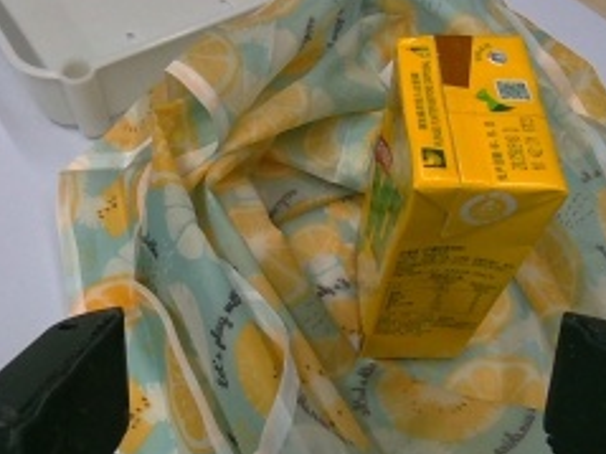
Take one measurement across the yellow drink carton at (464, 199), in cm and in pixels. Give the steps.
Physical span ≈ 11.0 cm
Endpoints: (464, 36), (464, 346)
Span in the image = 346 - 36 = 310 px
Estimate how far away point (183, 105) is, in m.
0.220
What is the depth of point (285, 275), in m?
0.203
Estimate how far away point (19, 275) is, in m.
0.243
